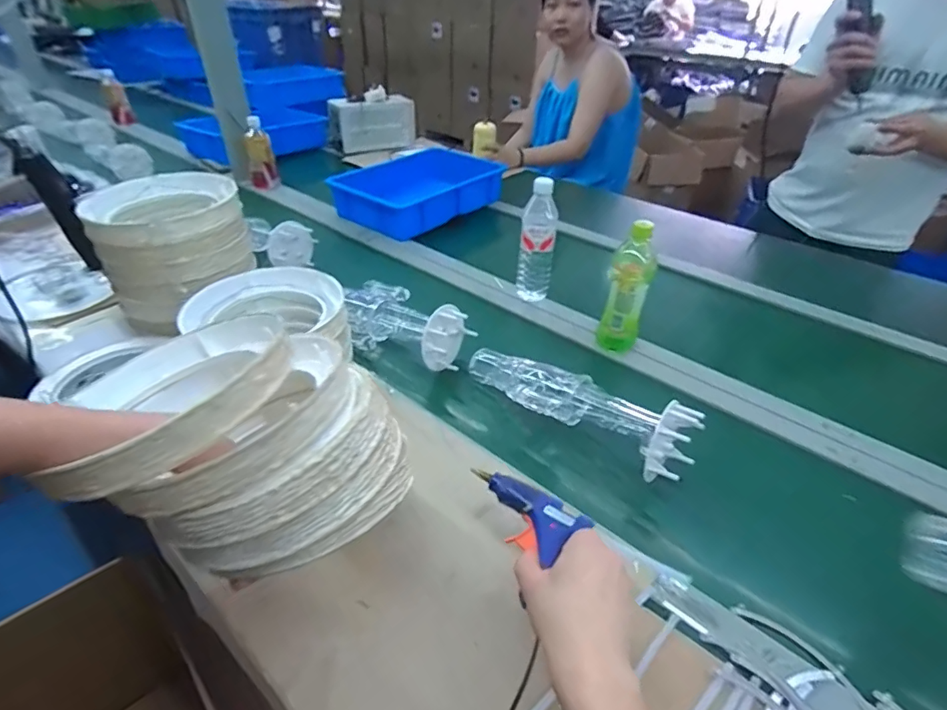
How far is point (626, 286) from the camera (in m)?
0.778
